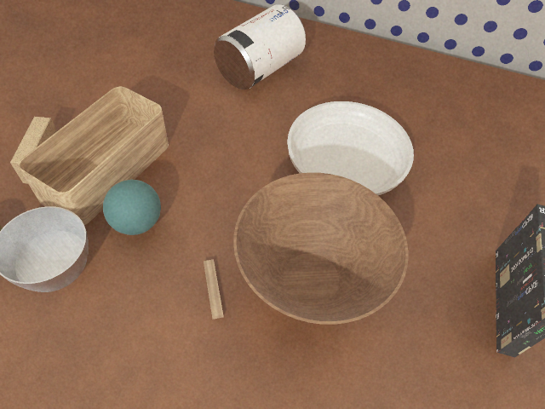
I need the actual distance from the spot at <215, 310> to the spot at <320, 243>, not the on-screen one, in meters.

0.126 meters.

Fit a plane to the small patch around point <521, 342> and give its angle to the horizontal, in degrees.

90°.

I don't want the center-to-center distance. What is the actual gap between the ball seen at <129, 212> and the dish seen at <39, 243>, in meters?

0.021 meters.

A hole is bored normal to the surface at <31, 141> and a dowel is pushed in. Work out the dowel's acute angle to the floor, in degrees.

89°.

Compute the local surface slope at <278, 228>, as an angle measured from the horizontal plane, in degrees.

57°.

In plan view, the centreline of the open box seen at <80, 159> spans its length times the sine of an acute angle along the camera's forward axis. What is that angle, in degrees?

58°.

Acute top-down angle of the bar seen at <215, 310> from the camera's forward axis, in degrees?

17°.

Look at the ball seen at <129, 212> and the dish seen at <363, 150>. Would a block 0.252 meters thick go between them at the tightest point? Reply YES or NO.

NO.

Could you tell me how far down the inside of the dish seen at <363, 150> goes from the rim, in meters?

0.021 meters.

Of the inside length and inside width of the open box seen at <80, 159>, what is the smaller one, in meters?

0.067 meters.

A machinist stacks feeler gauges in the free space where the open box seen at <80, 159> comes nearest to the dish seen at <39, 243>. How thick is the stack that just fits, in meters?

0.003 meters.

